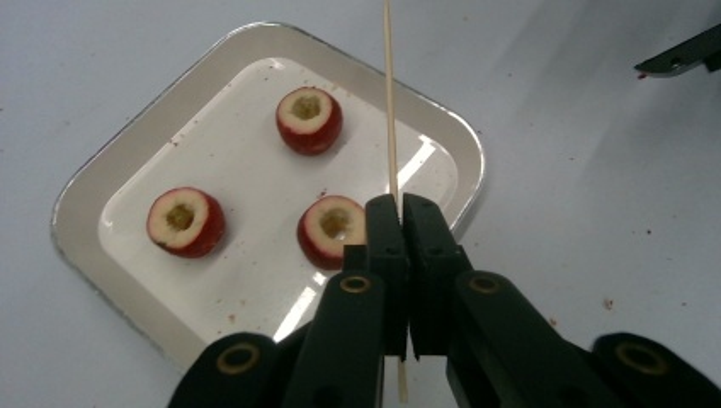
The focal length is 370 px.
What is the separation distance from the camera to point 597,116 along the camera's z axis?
7.30 inches

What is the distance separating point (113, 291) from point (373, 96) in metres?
0.145

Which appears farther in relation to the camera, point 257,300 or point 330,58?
point 330,58

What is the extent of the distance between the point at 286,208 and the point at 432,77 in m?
0.106

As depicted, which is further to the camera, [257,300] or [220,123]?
[220,123]

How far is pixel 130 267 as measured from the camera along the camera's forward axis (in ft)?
0.539

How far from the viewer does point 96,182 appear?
6.68 inches

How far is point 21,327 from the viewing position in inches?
6.25

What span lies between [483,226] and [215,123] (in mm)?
143

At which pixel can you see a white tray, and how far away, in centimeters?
[458, 143], 17.2 centimeters

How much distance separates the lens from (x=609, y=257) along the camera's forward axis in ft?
0.520

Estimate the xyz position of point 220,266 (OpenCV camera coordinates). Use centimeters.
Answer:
(-6.2, 2.7, 16.2)

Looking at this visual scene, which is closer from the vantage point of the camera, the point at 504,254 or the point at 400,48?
the point at 504,254

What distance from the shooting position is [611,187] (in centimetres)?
17.1

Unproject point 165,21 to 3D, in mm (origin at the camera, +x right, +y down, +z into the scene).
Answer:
(-119, -112, 224)

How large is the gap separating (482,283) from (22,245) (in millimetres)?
210

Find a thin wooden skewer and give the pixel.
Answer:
(390, 102)

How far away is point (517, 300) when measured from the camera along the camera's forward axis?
0.210 ft

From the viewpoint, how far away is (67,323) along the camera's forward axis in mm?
158
